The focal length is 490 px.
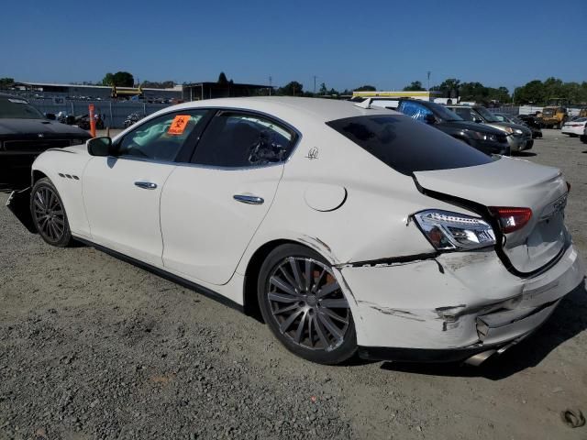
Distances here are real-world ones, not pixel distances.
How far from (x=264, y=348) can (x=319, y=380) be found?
0.48 metres

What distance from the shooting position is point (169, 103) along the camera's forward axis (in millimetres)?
39688

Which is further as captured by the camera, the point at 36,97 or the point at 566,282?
the point at 36,97

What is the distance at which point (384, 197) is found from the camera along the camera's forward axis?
2494 millimetres

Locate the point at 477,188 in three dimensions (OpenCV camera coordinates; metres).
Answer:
(0.92, -0.16, 2.47)

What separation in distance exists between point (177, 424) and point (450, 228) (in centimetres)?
162

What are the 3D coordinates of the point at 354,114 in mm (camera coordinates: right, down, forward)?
(404, -701, 3258)

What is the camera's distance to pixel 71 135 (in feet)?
24.8

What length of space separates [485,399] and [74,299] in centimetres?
295

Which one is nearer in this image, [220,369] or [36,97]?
[220,369]

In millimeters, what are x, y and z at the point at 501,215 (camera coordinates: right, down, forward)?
(1015, -20, 2404)

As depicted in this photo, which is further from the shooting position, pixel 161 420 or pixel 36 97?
pixel 36 97

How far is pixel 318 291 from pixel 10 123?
6.71m

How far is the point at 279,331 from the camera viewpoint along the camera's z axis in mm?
3020

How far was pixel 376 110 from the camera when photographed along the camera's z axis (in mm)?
3518

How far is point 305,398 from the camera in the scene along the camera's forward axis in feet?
8.56

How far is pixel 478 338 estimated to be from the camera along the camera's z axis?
94.0 inches

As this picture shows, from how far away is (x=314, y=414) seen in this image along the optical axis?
2477mm

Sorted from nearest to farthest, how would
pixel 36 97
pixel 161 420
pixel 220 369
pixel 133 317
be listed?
pixel 161 420, pixel 220 369, pixel 133 317, pixel 36 97

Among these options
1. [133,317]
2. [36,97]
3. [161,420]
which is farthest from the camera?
[36,97]

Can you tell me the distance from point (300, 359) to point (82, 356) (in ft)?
4.30

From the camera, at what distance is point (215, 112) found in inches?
137

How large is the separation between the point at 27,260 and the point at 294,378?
308 cm
